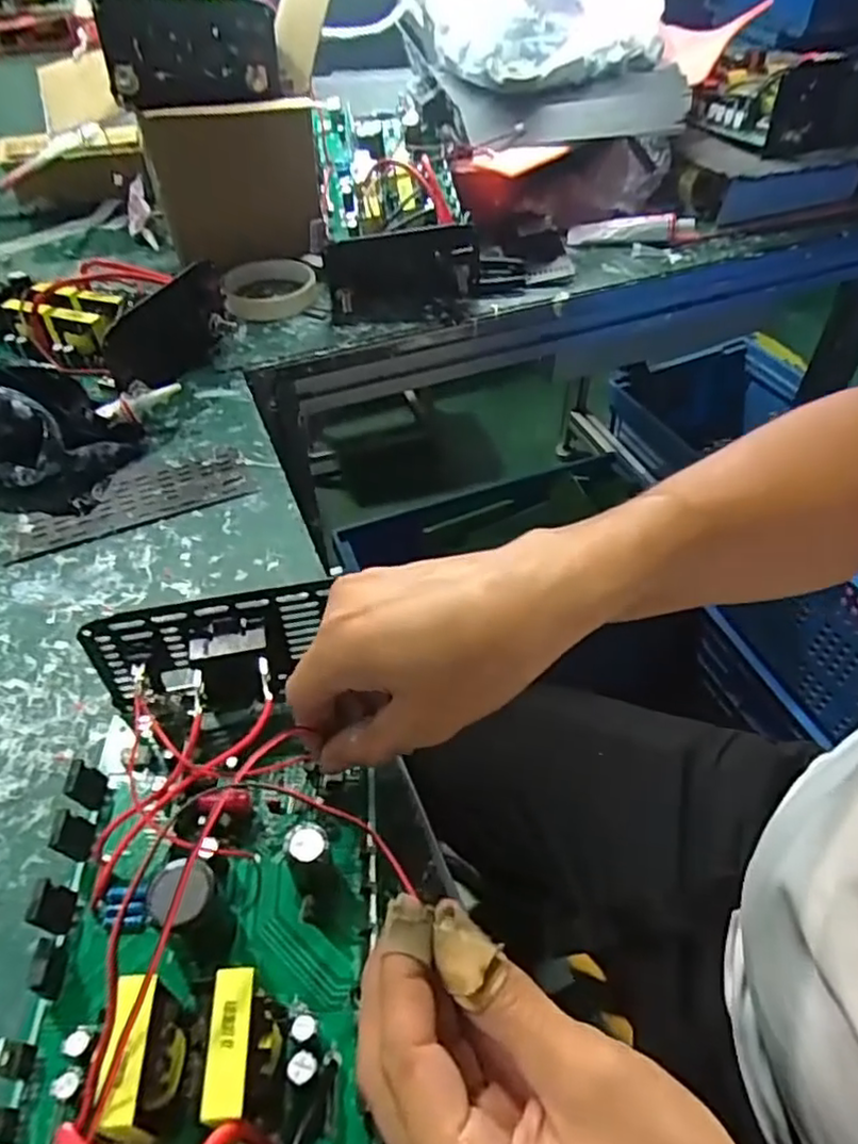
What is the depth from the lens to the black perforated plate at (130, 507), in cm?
45.5
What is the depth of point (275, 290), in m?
0.620
